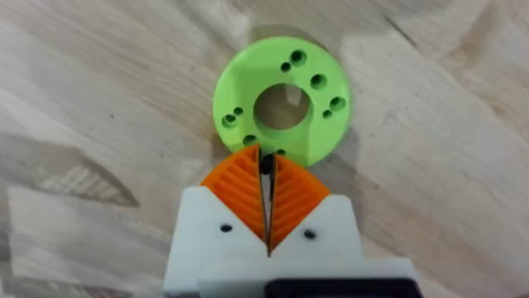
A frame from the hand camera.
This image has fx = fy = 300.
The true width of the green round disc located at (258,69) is 0.086m.
